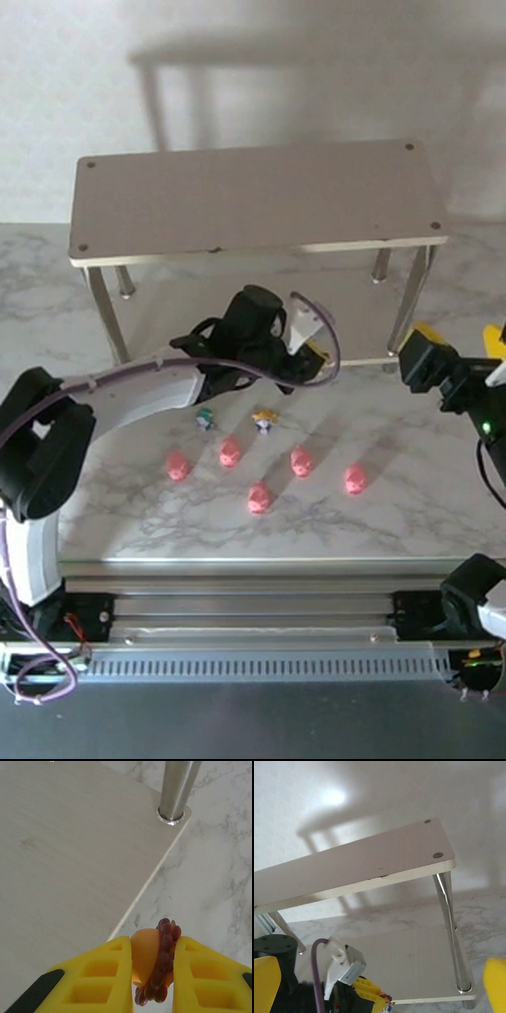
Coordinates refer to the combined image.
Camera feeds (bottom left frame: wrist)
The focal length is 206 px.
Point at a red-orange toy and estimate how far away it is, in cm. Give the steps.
Position in the image: (151, 965)
Edges: (155, 929), (158, 1001)
Apparent size = √((158 - 155)² + (1001 - 929)²) = 72 px
Actual size ≈ 2.9 cm
Distance = focal length · actual size / apparent size = 206 · 2.9 / 72 = 8.3 cm
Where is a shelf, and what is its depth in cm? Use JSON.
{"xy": [52, 855], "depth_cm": 18.1}
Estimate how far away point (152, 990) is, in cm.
8.1
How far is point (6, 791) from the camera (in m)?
0.206
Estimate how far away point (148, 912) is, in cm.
23.7
